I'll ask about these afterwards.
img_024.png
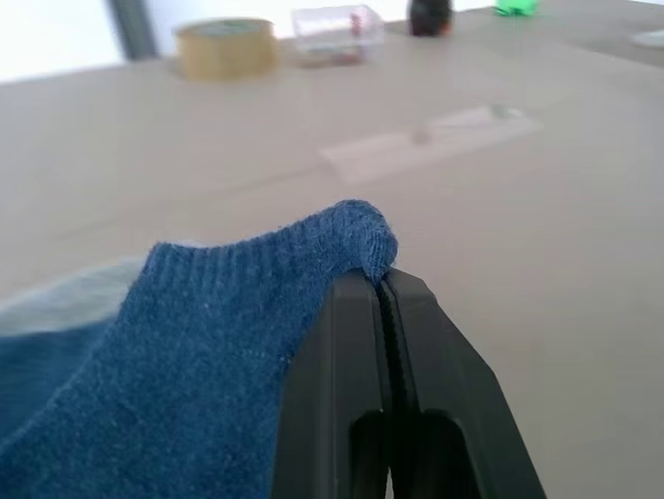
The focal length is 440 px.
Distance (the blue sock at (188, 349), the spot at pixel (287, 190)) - 167 millimeters
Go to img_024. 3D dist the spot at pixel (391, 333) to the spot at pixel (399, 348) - 5 millimeters
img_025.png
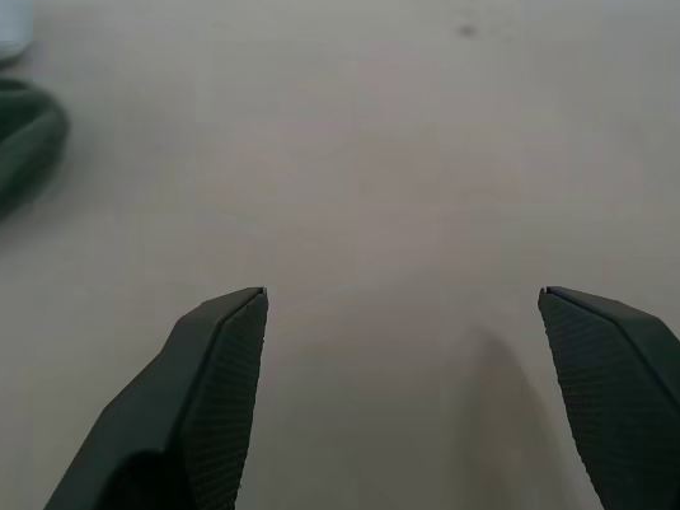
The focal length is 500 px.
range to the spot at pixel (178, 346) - 71 millimeters
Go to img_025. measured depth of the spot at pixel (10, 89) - 146 millimeters
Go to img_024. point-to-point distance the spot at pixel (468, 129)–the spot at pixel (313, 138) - 117 millimeters
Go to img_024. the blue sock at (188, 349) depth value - 117 millimeters
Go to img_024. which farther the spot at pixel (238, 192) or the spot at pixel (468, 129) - The spot at pixel (468, 129)
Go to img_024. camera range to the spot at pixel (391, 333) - 73 millimeters
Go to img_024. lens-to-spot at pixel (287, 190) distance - 271 millimeters
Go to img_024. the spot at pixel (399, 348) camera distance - 68 millimeters
